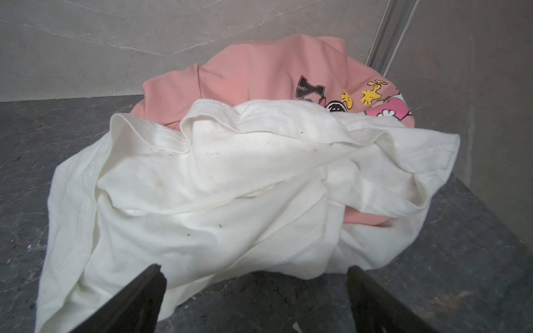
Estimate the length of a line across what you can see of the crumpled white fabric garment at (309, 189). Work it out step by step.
Physical size ≈ 33.6 cm
Endpoints: (49, 231), (453, 166)
Apparent size = sqrt((453 - 49)^2 + (231 - 166)^2) = 409 px
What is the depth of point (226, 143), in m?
0.14
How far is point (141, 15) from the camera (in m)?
0.34
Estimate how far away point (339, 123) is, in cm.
14.6
